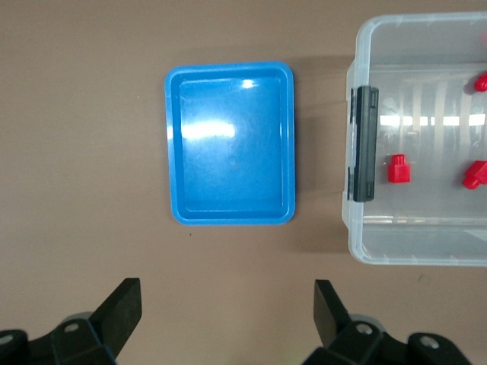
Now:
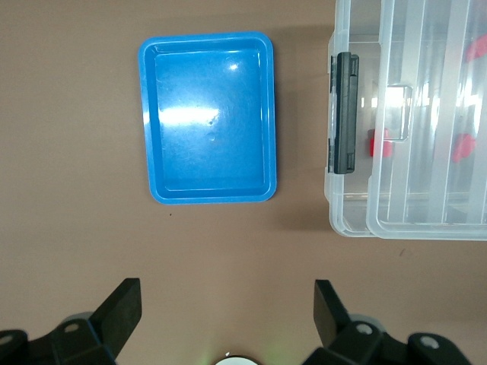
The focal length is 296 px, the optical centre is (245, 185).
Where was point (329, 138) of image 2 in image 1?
[349, 167]
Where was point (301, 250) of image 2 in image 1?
[318, 273]
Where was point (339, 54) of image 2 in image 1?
[360, 87]
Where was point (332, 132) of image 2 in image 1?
[351, 161]
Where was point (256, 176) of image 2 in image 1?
[275, 198]
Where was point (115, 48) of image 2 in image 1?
[143, 76]
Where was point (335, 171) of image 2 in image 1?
[354, 199]
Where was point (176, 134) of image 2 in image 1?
[198, 157]
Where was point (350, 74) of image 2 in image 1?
[370, 106]
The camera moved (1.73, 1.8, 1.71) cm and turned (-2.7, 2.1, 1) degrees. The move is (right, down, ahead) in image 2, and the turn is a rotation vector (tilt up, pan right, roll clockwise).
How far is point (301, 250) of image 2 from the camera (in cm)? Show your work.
Match in image 1: (318, 273)
Lens distortion: small
Without the rotation = (318, 273) rotated by (2.7, -2.1, -1) degrees = (307, 256)
Parallax in x = 307 - 301 = 6 px, too small to triangulate
Depth ≈ 65.6 cm
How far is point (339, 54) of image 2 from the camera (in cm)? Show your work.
Match in image 1: (360, 87)
Lens distortion: small
Without the rotation = (360, 87) rotated by (2.7, -2.1, -1) degrees = (348, 71)
Parallax in y = 71 - 54 = 17 px
Pixels from centre = 71 - 185 = -114 px
Depth = (focal length × move down - pixels from centre × move ahead) / parallax = (296 × 1.8 - (-114) × 1.71) / 17 = (532.8 - (-194.94)) / 17 = 727.74 / 17 = 42.8 cm
